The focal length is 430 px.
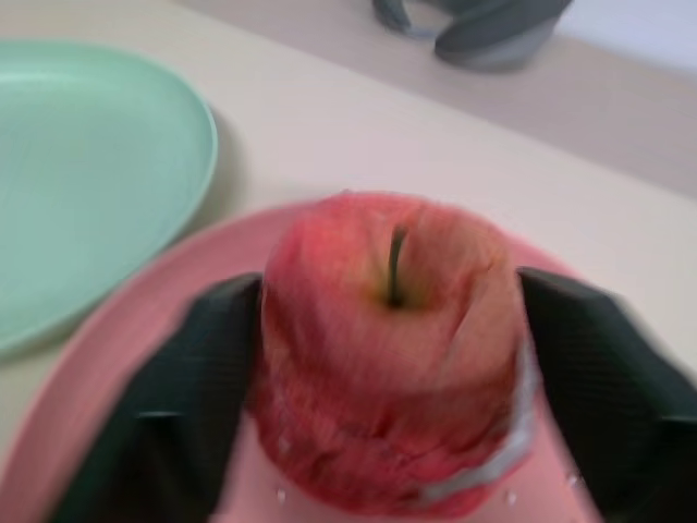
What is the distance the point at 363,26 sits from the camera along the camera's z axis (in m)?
0.334

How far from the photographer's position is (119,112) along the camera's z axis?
0.221 meters

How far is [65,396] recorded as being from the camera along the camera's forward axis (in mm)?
119

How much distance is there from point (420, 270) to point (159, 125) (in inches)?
7.16

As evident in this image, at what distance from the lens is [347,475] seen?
3.20 inches

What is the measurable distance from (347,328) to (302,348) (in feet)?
0.035

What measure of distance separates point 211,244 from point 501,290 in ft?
0.365

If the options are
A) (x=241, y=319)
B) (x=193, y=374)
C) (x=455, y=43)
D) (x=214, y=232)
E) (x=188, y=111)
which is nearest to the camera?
(x=193, y=374)

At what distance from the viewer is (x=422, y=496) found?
8.2 cm

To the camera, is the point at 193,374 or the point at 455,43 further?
the point at 455,43

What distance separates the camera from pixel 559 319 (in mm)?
81

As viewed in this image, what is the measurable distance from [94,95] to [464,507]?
0.253 meters

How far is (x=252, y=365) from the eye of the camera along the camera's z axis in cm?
9.0

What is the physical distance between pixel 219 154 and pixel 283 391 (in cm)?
15.6

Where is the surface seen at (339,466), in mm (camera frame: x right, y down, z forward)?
(-1, 39, 81)

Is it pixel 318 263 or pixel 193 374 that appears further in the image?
pixel 318 263

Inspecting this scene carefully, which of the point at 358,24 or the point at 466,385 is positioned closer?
the point at 466,385

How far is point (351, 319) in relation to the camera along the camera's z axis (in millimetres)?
77

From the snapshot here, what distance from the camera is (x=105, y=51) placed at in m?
0.237

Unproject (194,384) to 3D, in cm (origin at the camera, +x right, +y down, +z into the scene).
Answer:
(-2.2, 1.8, 6.2)

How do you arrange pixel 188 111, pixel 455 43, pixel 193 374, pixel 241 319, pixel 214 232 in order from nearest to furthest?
pixel 193 374
pixel 241 319
pixel 214 232
pixel 188 111
pixel 455 43

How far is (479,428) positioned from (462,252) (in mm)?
34

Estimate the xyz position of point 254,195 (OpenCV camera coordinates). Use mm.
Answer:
(-40, -29, 193)
